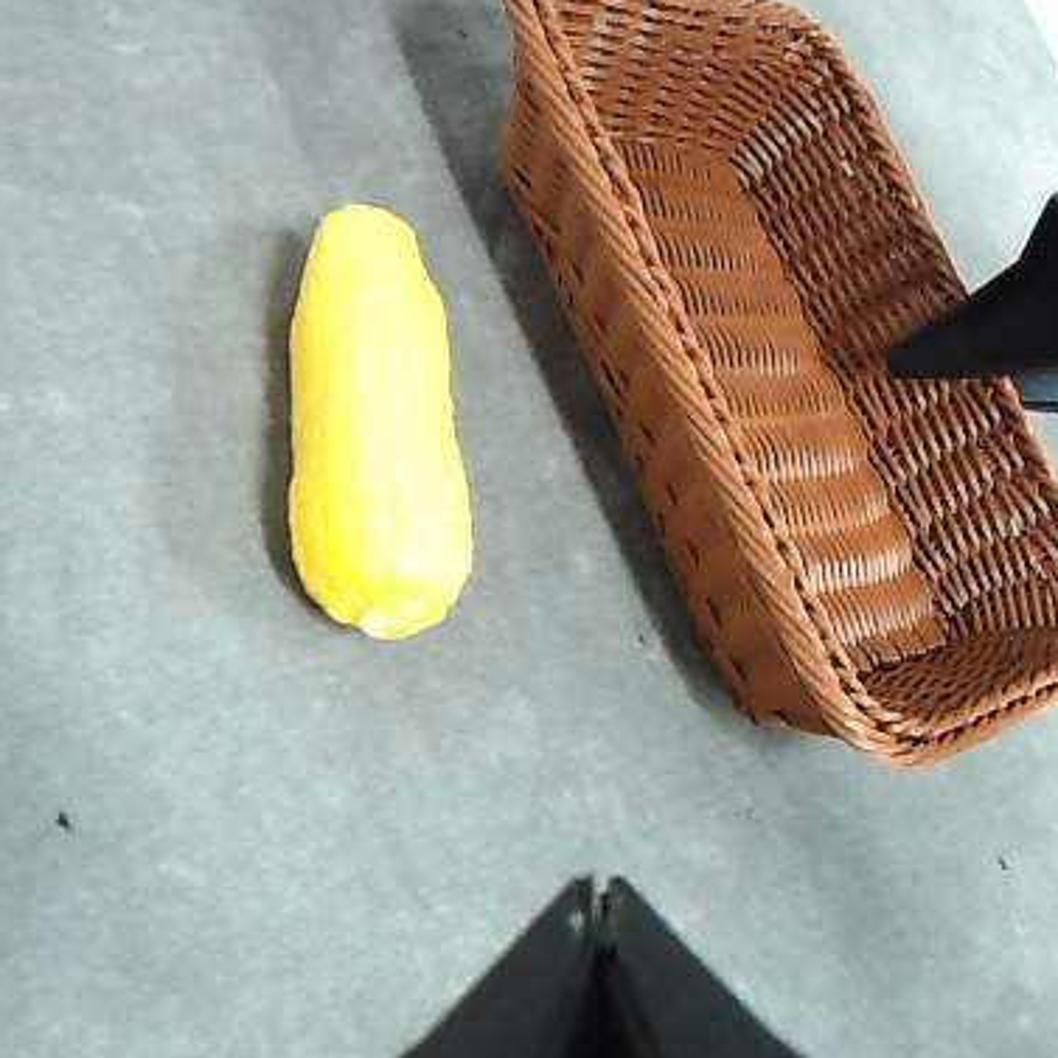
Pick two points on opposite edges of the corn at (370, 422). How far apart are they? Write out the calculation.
Real size ≈ 4.3 cm
Edge pixels: (290, 422), (456, 422)
Size in pixels = 456 − 290 = 166 px
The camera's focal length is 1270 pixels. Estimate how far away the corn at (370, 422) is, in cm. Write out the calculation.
Distance from the camera = focal length × real size / size in pixels = 1270 × 4.3 / 166 = 32.9 cm
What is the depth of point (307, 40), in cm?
41.8
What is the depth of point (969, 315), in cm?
45.4
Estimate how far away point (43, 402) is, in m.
0.31
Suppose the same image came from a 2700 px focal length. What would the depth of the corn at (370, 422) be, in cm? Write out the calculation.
Distance from the camera = focal length × real size / size in pixels = 2700 × 4.3 / 166 = 69.9 cm
